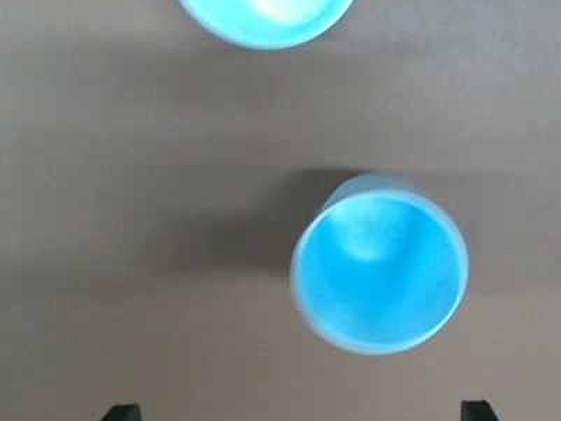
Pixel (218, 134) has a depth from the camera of 31.2 centimeters.
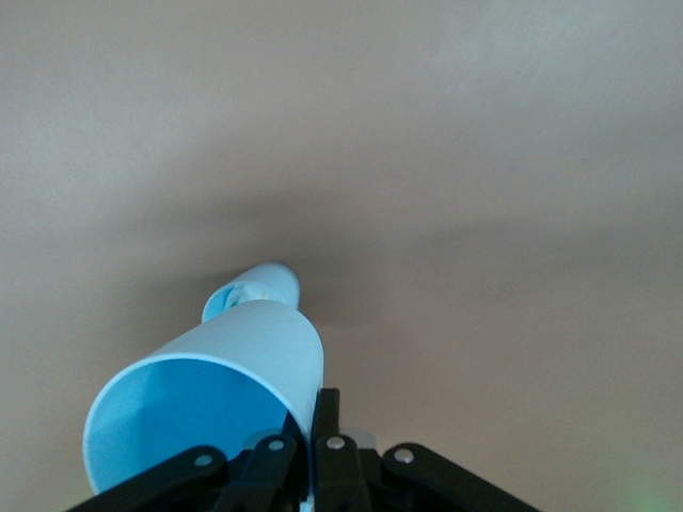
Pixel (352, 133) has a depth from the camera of 36.3 centimeters.
